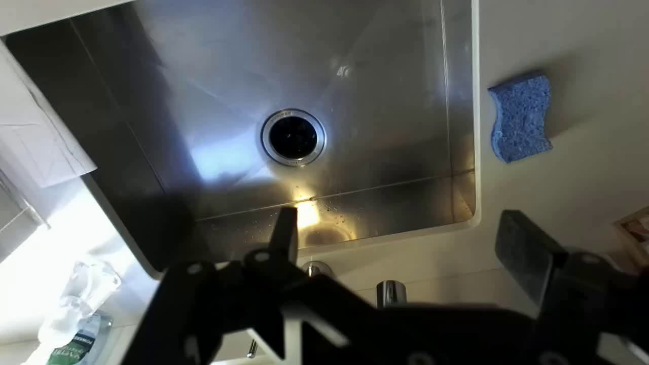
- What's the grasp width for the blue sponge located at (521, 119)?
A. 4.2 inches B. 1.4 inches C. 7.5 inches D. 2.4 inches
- D
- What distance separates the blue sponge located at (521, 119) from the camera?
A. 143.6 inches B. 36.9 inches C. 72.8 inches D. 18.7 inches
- D
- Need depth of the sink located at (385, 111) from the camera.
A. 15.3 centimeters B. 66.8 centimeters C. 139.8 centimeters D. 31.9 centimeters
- B
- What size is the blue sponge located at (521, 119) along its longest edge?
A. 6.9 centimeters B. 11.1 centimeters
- B
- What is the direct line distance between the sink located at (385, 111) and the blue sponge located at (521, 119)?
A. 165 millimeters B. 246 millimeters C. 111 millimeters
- B
